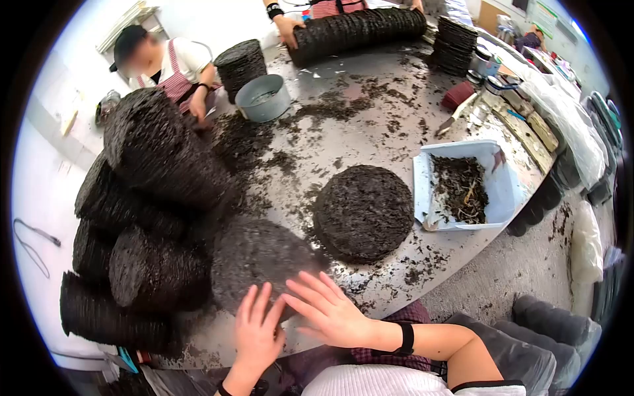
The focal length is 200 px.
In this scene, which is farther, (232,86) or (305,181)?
(232,86)

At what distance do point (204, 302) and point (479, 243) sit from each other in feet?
2.52

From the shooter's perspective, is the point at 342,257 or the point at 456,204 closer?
the point at 342,257

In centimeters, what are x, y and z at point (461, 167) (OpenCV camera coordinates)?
(39.7, -9.7, 46.7)

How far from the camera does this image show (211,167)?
0.50 meters

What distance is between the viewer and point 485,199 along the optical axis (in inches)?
15.65

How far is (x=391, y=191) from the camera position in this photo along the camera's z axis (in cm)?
40.3

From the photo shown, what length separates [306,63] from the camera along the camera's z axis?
743 millimetres

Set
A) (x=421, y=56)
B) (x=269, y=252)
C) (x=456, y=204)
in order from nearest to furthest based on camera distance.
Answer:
(x=269, y=252), (x=456, y=204), (x=421, y=56)

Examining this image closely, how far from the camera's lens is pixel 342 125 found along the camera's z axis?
0.60 m

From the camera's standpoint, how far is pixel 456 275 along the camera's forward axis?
951 mm

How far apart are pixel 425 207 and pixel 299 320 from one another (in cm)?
37.6

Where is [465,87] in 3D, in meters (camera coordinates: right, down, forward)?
(0.551, -0.436, 0.535)

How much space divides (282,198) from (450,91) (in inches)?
27.05

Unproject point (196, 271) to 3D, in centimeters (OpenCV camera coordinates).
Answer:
(-32.7, 18.4, 43.7)

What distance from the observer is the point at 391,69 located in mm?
689

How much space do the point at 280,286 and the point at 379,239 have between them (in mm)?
204

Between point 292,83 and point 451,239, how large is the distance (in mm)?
789

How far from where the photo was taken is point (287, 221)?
0.51 meters

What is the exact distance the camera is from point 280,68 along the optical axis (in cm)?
78.5

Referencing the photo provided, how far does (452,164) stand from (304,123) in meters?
0.47

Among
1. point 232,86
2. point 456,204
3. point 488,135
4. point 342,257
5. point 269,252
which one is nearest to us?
point 269,252

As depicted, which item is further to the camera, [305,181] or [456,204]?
[305,181]
